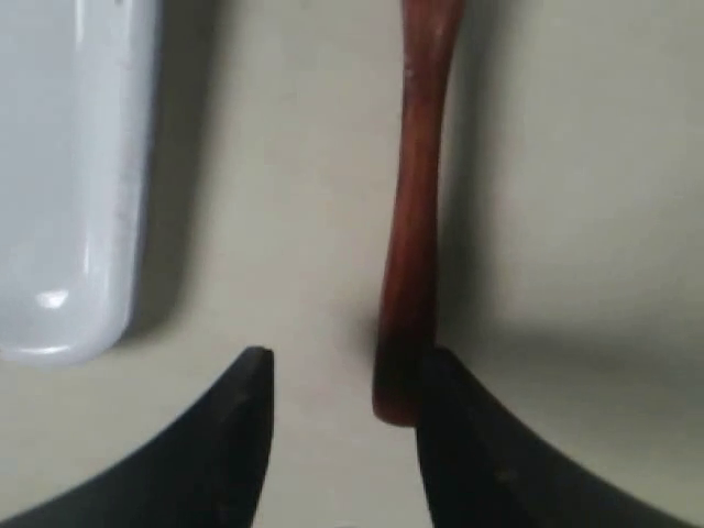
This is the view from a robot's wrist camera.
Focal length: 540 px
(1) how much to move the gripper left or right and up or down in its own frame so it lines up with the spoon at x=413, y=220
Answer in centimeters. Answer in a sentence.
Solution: The in-plane displacement from the gripper axis to the spoon at x=413, y=220 amounts to 1.4 centimeters right and 3.6 centimeters up.
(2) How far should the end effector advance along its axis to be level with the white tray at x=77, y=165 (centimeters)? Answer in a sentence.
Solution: For the fingertips to be even with the white tray at x=77, y=165, the arm must advance 2.5 centimeters.
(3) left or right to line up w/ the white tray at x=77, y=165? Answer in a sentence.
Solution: Relative to the gripper, the white tray at x=77, y=165 is on the left.
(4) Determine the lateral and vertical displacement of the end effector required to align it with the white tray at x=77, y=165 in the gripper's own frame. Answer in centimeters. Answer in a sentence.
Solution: To line the gripper up with the white tray at x=77, y=165 in its own frame, it should move 6.3 centimeters left and 4.4 centimeters up.
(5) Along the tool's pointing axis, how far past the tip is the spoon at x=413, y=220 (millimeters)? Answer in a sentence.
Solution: The axial distance from the jaws to the spoon at x=413, y=220 is 8 millimeters.
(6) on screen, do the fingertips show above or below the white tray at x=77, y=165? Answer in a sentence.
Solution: The fingertips appear below the white tray at x=77, y=165 in the image.
